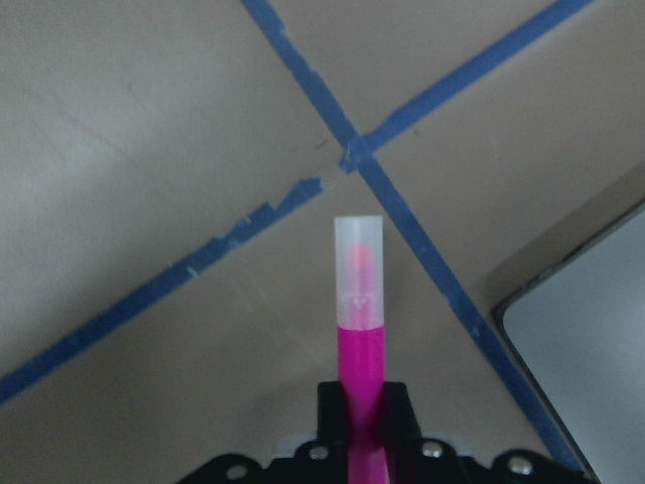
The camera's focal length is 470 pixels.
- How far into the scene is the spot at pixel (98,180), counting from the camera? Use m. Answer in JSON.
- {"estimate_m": 0.200}
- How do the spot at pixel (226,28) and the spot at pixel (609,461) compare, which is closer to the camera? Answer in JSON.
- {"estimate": "spot at pixel (226,28)"}
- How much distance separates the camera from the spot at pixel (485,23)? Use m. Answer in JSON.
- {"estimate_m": 0.214}
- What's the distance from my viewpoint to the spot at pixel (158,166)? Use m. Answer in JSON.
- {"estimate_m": 0.203}
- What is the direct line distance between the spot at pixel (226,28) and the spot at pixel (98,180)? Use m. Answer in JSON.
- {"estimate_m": 0.085}
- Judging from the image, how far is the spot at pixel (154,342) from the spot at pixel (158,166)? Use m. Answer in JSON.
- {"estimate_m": 0.078}
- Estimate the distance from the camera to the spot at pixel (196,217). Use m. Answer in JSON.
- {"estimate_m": 0.206}
